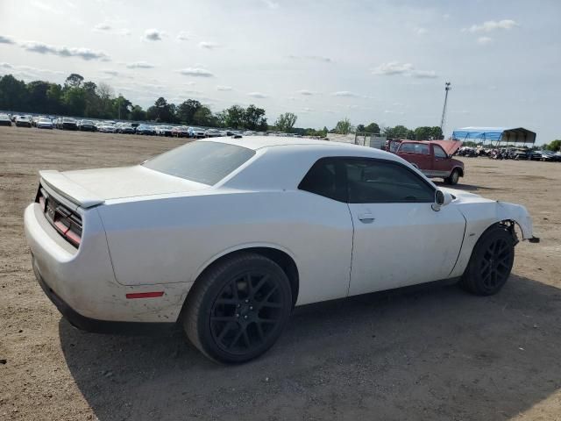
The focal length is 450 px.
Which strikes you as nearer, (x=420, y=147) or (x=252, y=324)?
(x=252, y=324)

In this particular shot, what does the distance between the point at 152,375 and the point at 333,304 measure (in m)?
1.46

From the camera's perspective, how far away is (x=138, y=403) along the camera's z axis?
269 cm

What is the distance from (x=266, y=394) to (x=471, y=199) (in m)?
3.04

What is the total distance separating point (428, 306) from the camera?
4492mm

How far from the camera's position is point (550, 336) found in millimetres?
3998

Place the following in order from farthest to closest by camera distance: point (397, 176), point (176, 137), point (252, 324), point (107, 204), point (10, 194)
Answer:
1. point (176, 137)
2. point (10, 194)
3. point (397, 176)
4. point (252, 324)
5. point (107, 204)

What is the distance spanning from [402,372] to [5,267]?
13.5ft

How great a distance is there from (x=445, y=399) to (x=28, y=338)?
3.00 m

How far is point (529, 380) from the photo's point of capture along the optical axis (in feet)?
10.6

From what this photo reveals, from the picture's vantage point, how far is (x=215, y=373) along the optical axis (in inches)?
121

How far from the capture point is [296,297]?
11.2 ft

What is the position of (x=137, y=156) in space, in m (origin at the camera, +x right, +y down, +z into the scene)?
(-7.43, -2.79, 23.14)

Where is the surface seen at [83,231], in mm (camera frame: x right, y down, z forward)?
(-1126, 123, 2555)

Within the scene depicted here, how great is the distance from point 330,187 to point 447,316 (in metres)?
1.84

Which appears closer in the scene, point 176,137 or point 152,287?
point 152,287

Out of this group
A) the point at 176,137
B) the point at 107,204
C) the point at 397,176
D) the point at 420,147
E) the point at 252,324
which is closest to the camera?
the point at 107,204

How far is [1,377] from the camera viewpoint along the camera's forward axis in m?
2.83

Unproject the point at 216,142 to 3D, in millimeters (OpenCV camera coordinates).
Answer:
(-566, -605, 3980)

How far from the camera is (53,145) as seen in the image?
25.5 m

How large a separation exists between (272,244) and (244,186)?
17.7 inches

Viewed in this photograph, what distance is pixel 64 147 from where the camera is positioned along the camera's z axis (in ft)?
79.5

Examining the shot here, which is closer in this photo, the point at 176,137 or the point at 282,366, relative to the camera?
the point at 282,366
